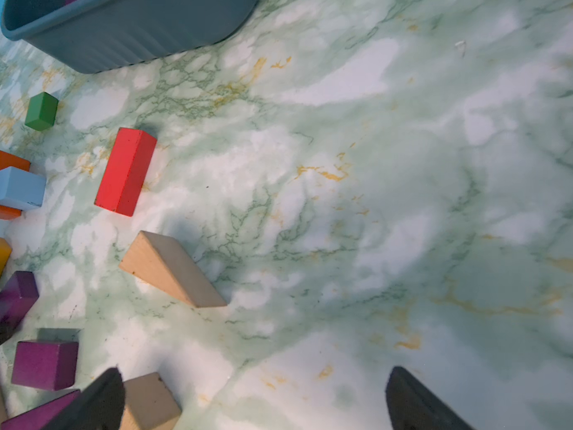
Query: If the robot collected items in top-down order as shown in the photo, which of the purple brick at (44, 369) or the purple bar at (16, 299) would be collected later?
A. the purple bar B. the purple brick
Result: B
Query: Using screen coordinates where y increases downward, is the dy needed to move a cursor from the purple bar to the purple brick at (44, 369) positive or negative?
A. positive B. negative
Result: A
